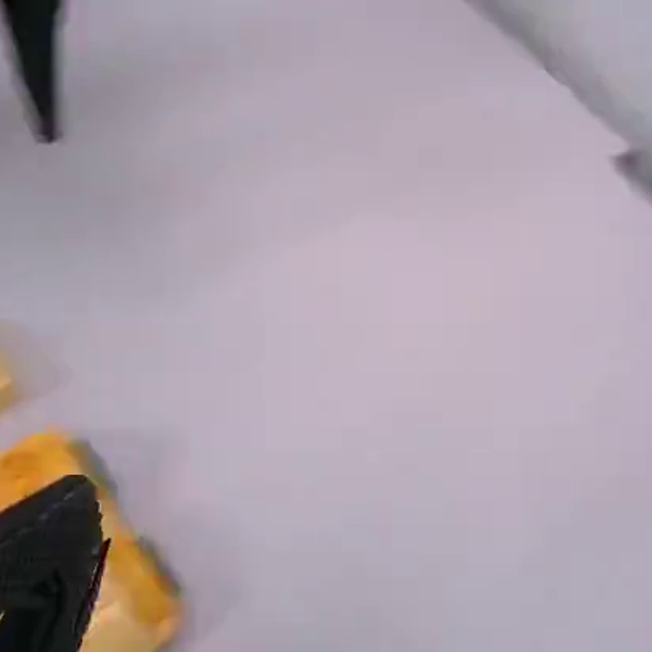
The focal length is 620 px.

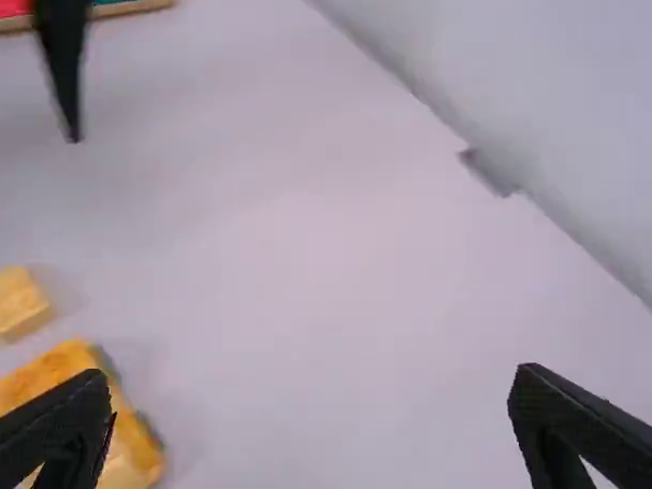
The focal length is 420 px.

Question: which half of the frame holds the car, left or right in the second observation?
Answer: Left.

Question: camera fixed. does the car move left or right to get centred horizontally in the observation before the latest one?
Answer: Right.

